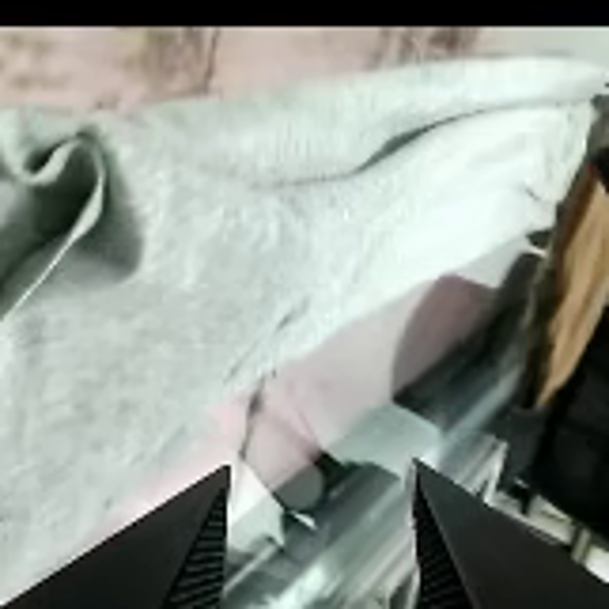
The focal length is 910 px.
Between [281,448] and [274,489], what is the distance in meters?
0.029

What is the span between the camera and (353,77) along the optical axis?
406 millimetres

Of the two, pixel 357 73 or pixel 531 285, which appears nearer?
pixel 357 73

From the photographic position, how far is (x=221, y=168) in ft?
1.127

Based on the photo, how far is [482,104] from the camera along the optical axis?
0.538 meters

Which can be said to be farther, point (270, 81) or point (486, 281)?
point (486, 281)

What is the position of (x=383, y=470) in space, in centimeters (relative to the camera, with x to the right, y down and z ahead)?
(6.1, 12.8, 69.4)

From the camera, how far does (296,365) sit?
0.483 meters

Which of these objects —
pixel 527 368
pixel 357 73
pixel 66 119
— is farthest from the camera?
pixel 527 368

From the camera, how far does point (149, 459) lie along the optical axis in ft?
1.253

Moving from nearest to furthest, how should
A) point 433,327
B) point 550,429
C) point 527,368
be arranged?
point 433,327
point 527,368
point 550,429

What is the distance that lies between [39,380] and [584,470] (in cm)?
162.1

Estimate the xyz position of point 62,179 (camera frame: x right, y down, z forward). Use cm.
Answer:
(-7.3, -3.8, 27.8)

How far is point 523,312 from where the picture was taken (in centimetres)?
91.1

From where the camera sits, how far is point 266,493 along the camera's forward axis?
1.680ft

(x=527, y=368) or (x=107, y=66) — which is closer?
(x=107, y=66)

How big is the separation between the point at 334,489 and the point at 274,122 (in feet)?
1.051

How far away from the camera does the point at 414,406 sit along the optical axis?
2.321 feet

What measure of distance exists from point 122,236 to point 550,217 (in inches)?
21.62

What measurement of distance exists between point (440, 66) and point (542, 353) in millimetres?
593

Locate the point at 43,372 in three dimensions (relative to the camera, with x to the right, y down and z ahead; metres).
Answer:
(-0.086, 0.023, 0.300)

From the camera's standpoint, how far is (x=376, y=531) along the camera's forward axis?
0.724m

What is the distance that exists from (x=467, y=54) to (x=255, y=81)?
0.663ft
